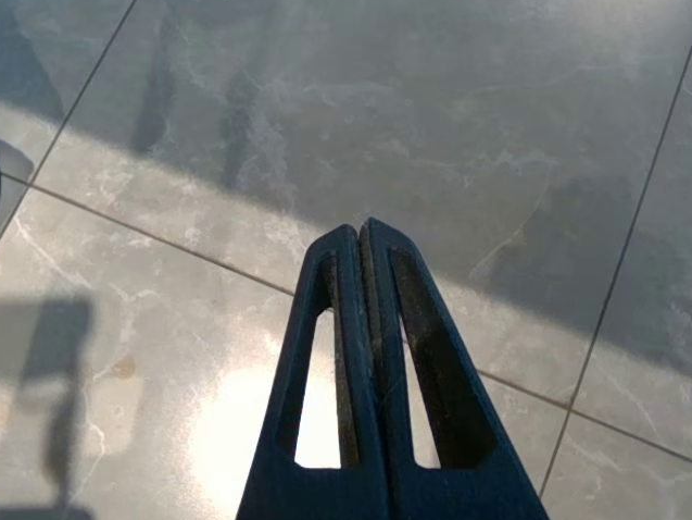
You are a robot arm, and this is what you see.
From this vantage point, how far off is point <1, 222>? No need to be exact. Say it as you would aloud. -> seventy-one centimetres
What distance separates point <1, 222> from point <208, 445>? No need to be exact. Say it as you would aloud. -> thirty-two centimetres
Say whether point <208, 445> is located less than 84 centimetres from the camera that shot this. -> yes
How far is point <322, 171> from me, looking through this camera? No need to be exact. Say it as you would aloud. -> seventy-two centimetres
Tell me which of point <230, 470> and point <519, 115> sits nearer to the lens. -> point <230, 470>
